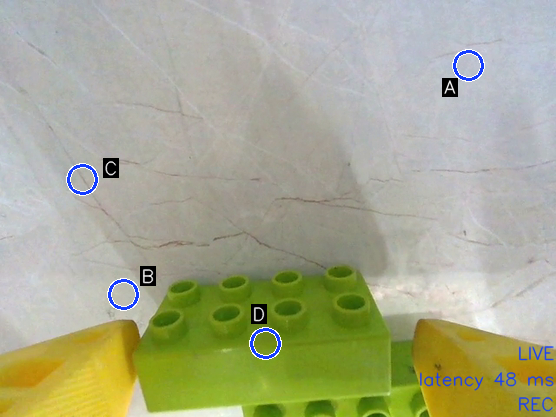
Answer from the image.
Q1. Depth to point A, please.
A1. 3.6 inches.

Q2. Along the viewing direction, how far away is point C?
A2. 4.0 inches.

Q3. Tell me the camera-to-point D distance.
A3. 3.2 inches.

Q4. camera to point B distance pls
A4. 4.5 inches.

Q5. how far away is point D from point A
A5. 3.5 inches.

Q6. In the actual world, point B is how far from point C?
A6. 1.6 inches.

